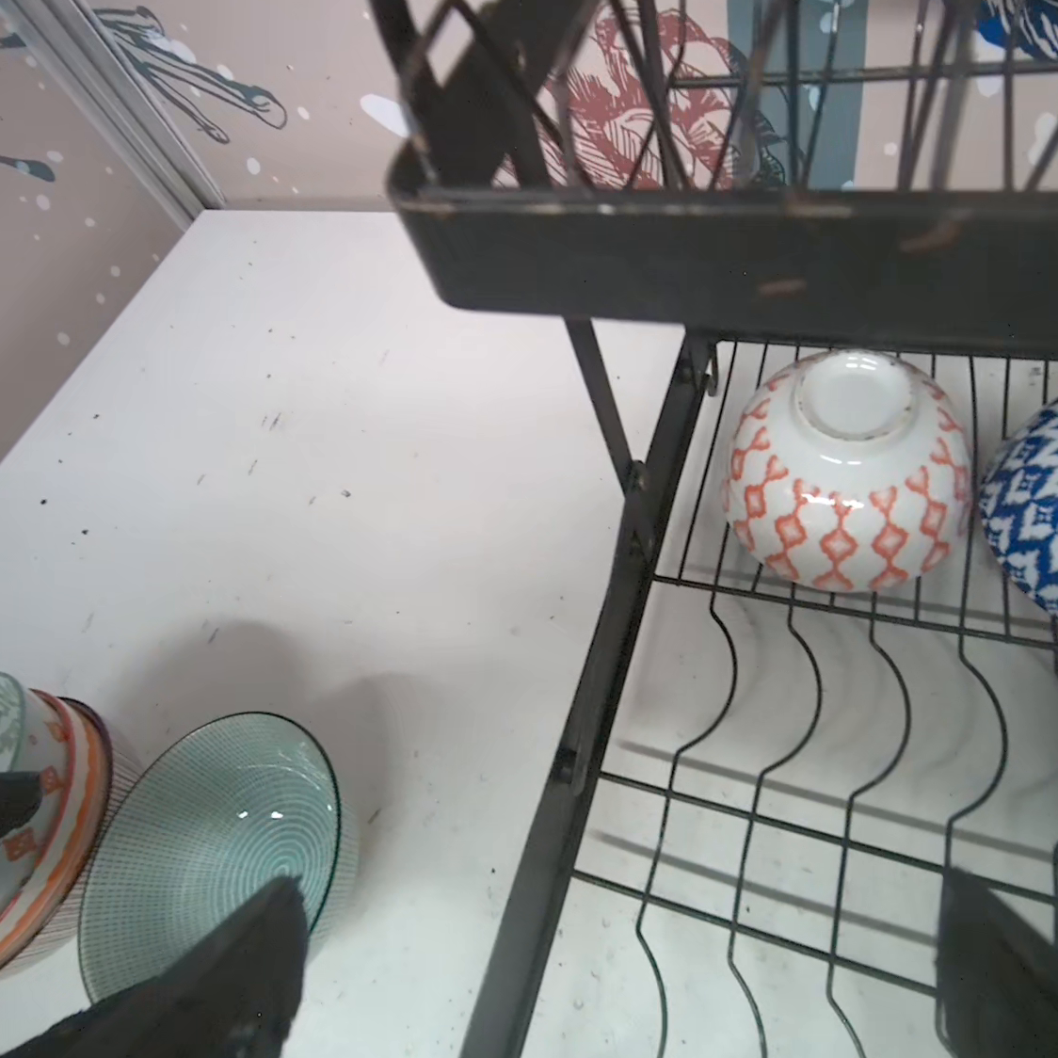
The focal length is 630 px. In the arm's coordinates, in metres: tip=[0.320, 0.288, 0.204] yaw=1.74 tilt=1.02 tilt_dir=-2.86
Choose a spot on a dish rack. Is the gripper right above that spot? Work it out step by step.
Dish rack: at (736, 893)
Spot straight below the gripper: (712, 943)
Error right in the picture: about 0.011 m
Error up in the picture: about 0.016 m
Picture right, in the arm's axes = (cos(yaw), sin(yaw)) = (cos(1.74), sin(1.74)) = (-0.168, 0.986)
Picture up, in the arm's axes = (-sin(yaw), cos(yaw)) = (-0.986, -0.168)
Move = error right * picture right + error up * picture up = 0.011 * (-0.168, 0.986) + 0.016 * (-0.986, -0.168) = (-0.018, 0.008) m
New position = tip + move = (0.320, 0.288) + (-0.018, 0.008) = (0.302, 0.296) m
Distance to move = sqrt((-0.018)^2 + 0.008^2) = 0.01970 m
Lined up (within 0.02 m)? 0.01970 < 0.02, so yes
